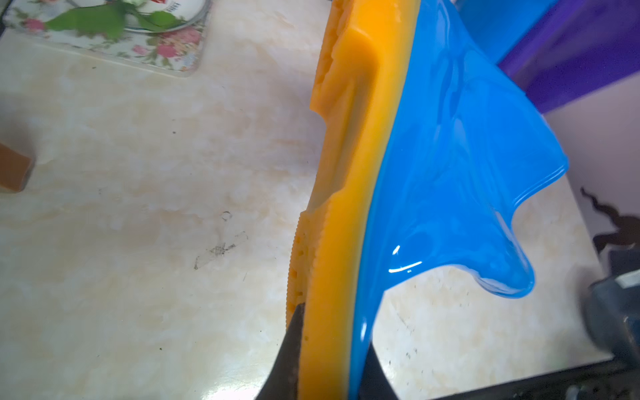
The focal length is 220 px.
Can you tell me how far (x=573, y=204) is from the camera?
0.534 meters

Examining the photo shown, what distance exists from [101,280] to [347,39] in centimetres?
33.0

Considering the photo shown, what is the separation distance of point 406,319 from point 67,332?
15.52 inches

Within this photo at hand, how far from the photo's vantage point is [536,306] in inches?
15.87

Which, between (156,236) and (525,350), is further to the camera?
(525,350)

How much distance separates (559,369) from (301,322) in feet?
1.877

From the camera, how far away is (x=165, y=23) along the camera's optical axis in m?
0.345

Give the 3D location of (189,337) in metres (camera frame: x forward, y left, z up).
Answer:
(0.249, 0.149, -0.151)

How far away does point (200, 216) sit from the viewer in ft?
0.954

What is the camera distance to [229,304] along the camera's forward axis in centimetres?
27.0

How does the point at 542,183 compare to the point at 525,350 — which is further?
the point at 525,350

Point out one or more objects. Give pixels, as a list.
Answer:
- orange sole (342, 207)

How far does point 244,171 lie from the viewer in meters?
0.326

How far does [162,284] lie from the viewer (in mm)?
257

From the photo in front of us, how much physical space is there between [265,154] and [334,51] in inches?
10.99

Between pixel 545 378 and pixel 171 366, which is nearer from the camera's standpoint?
pixel 171 366

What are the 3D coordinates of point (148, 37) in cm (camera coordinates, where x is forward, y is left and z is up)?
(33.4, 26.1, 21.7)

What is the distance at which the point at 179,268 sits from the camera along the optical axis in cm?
26.7
